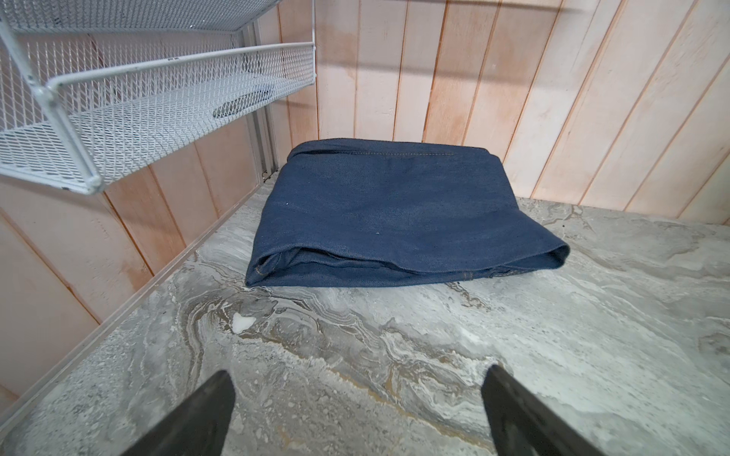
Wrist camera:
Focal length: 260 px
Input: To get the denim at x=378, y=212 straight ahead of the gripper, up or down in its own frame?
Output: down
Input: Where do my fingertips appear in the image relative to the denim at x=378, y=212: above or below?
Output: below
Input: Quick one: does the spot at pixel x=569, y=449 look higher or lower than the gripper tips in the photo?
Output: lower
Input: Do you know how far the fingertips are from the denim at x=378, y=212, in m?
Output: around 0.226 metres
